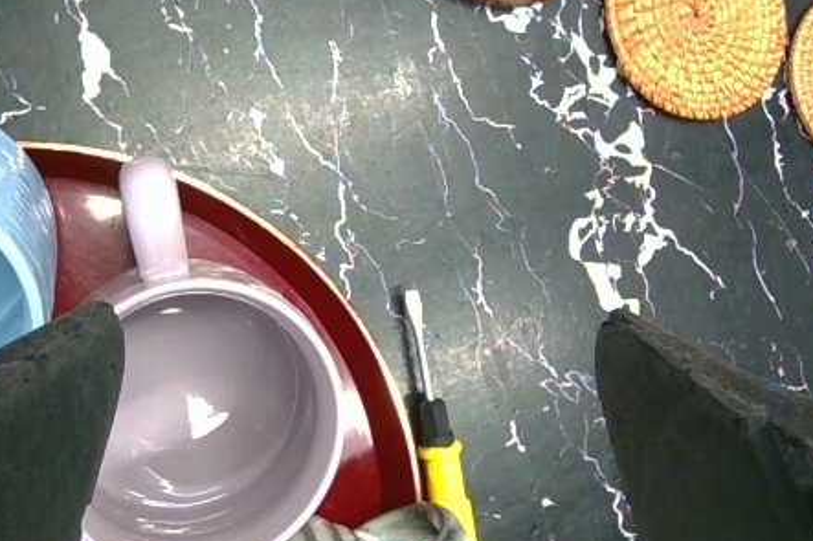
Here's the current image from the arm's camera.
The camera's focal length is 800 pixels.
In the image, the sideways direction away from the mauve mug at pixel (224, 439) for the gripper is right.
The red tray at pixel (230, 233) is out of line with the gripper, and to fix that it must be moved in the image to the right.
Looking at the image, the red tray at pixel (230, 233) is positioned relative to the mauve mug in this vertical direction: up.
